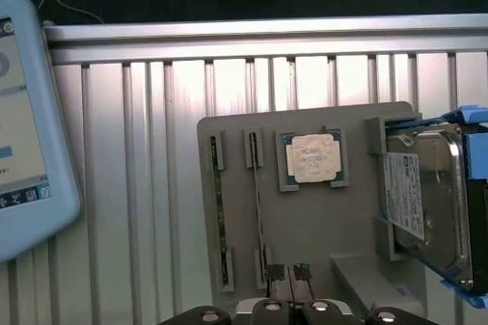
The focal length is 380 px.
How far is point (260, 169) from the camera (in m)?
0.36
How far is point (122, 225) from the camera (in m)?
0.37
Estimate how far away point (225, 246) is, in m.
0.36
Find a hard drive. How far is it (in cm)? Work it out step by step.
Position in the image: (443, 211)
Opposite edges: (436, 125), (447, 279)
Size in pixels = √((447 - 436)² + (279 - 125)²) = 154 px
Physical size ≈ 10.0 cm
Depth = focal length × physical size / size in pixels = 380 × 10.0 / 154 = 24.7 cm
